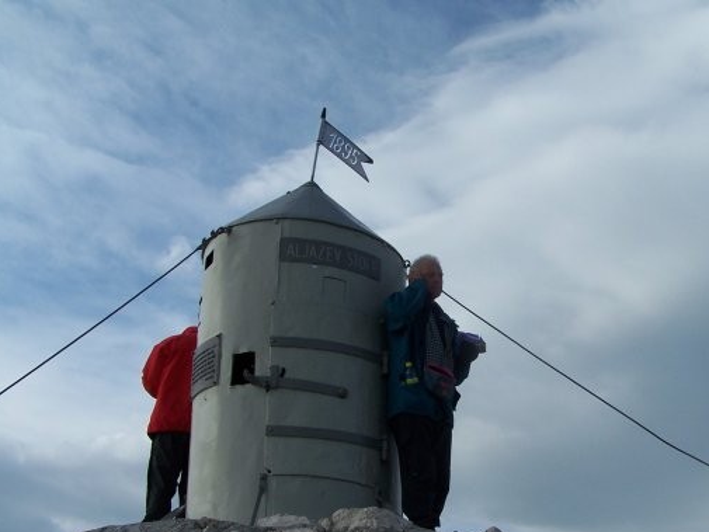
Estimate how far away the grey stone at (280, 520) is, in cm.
719.1
